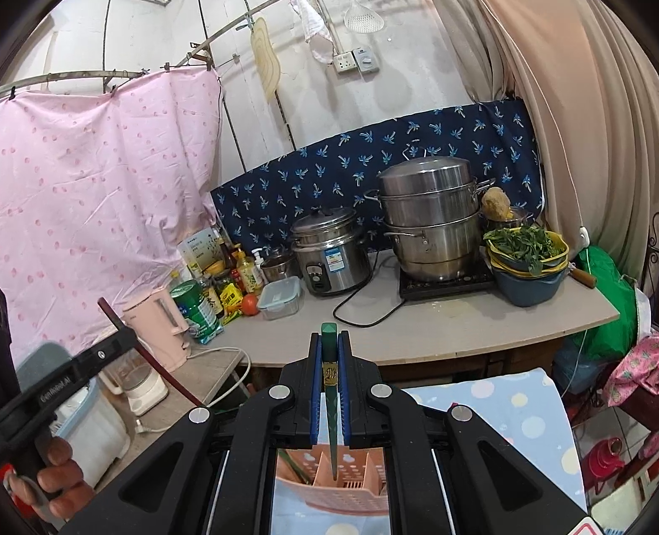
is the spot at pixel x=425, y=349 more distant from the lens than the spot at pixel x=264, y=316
no
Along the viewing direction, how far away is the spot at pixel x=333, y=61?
The camera is separated from the spot at pixel x=333, y=61 by 32.8 inches.
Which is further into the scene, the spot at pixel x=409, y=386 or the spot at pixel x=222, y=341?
Of the spot at pixel x=409, y=386 and the spot at pixel x=222, y=341, the more distant from the viewpoint is the spot at pixel x=222, y=341.
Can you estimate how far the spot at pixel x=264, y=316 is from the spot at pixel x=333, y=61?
The distance of the spot at pixel x=333, y=61 from the spot at pixel x=264, y=316 is about 42.3 inches.
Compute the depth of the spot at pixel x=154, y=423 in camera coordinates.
The range from the camera to the spot at pixel x=154, y=423 is 17.8 inches.
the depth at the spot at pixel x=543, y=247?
From the viewpoint of this photo, the spot at pixel x=543, y=247 is 18.0 inches away.
